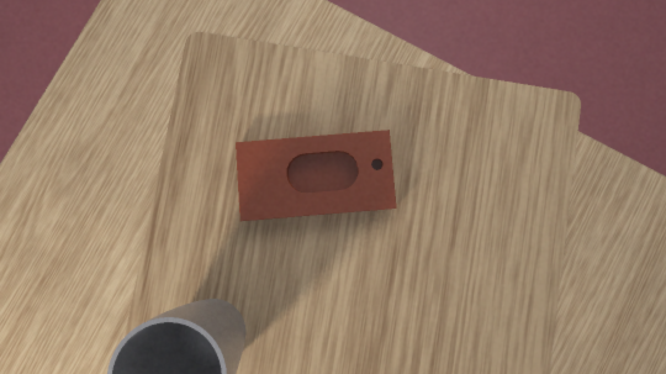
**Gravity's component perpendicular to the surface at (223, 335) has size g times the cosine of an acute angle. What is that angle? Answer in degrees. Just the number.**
87

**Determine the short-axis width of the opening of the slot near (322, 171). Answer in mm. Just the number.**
36

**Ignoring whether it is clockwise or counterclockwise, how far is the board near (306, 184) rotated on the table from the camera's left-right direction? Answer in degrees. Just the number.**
5

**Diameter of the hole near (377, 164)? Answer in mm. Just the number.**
10

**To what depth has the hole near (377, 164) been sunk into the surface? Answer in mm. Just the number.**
13

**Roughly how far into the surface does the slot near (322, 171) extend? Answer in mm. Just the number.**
15

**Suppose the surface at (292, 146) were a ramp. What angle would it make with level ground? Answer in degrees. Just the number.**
0

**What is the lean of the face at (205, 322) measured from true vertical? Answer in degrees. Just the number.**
1

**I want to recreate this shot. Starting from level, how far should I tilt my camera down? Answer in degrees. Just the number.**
88

